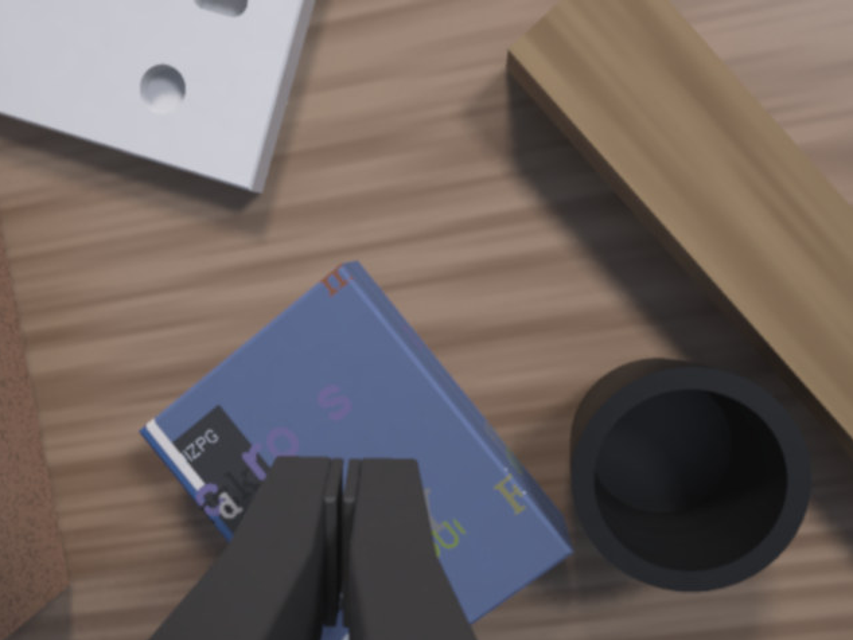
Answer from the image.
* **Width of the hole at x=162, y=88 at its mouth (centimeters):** 1.0 cm
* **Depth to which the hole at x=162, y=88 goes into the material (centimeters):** 0.4 cm
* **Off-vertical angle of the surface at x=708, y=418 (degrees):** 90°
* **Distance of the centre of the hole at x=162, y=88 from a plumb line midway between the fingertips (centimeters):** 8.5 cm
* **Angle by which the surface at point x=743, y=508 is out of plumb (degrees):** 5°
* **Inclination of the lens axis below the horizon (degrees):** 83°
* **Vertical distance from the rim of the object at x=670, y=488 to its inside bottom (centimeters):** 2.4 cm
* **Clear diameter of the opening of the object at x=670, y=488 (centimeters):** 3.2 cm
